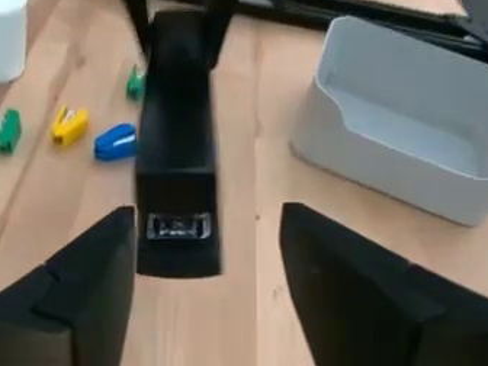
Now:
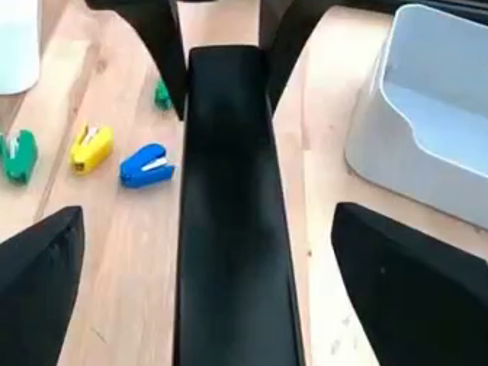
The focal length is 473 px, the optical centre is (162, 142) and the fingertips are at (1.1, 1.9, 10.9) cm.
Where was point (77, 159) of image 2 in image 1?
[57, 133]
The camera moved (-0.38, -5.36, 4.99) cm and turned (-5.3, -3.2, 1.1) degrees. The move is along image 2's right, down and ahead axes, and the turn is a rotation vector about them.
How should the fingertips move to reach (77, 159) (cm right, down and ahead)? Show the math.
In image 1: (57, 133)
Lens distortion: small
With the camera's turn undone = (57, 133) rotated by (5.3, 3.2, -1.1) degrees = (83, 91)
Shift in y = 91 − 159 = -68 px
Pixels from centre = 91 − 142 = -51 px
Depth = (focal length × move down − pixels from centre × move ahead) / shift = (473 × (-5.36) − (-51) × 4.99) / (-68) = (-2535.28 − (-254.49)) / (-68) = -2280.79 / (-68) = 33.5 cm
Right of the camera = (x − centre x) × depth / focal length = (77 − 162) × 33.5 / 473 = -6.0 cm
Down from the camera = (y − centre y) × depth / focal length = (159 − 142) × 33.5 / 473 = 1.2 cm
Offset = (right, down, depth) − fingertips = (-6.0, 1.2, 33.5) − (1.1, 1.9, 10.9) = (-7.1, -0.7, 22.6) cm
Between the fingers? no
